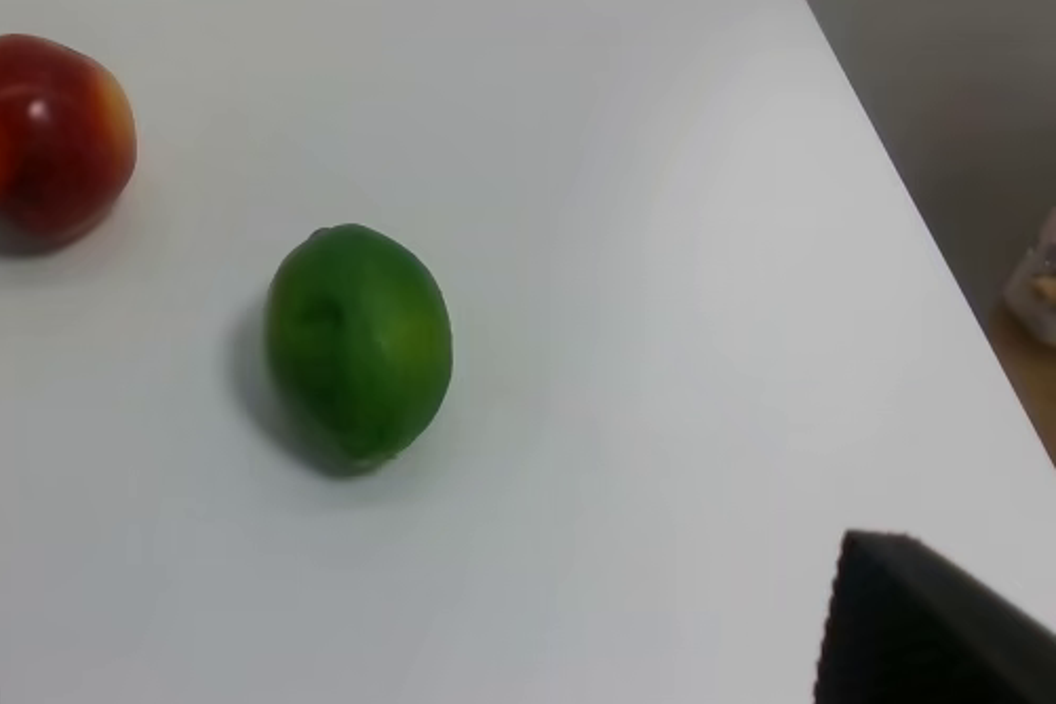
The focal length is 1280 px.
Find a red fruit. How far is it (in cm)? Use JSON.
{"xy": [30, 140], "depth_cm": 47.9}
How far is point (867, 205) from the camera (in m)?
0.549
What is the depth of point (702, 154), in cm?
56.9
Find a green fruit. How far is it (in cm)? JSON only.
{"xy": [359, 344], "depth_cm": 42.2}
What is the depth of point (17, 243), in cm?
53.2
